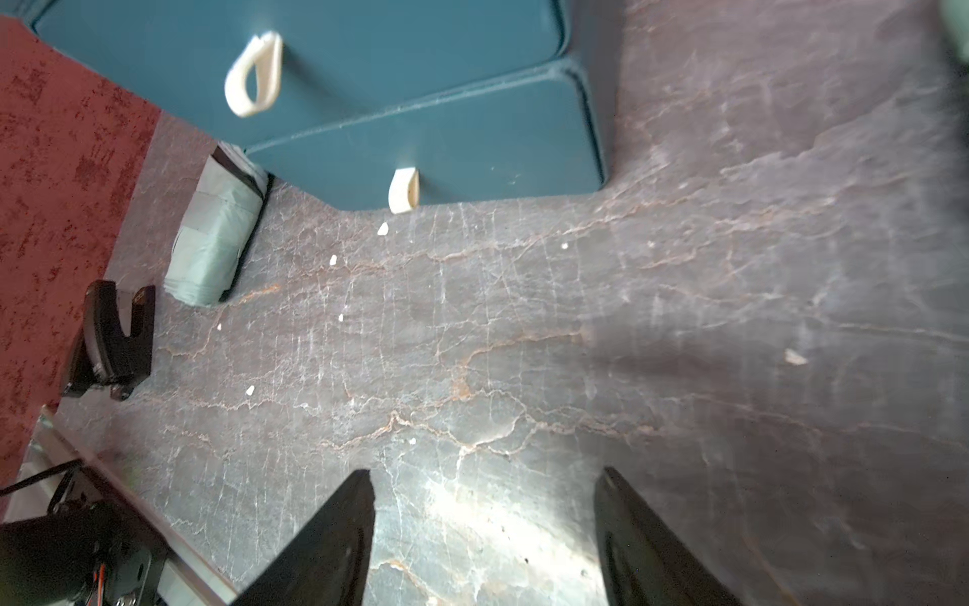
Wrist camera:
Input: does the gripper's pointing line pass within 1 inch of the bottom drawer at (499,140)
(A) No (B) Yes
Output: A
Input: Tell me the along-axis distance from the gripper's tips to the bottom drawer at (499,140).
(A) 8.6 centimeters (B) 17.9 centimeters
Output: A
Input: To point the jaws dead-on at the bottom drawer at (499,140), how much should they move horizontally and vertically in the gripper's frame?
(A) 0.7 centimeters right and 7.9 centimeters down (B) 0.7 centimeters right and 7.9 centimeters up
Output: B
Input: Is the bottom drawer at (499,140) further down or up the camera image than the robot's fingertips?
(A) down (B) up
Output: B
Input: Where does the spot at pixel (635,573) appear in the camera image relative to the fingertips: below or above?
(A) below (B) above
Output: A
